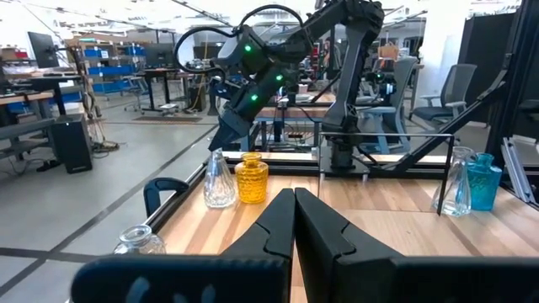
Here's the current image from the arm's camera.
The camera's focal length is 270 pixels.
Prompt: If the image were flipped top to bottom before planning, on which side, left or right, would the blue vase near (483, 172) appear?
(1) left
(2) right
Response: 2

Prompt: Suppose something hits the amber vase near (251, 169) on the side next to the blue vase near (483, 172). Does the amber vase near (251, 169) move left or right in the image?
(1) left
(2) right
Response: 1

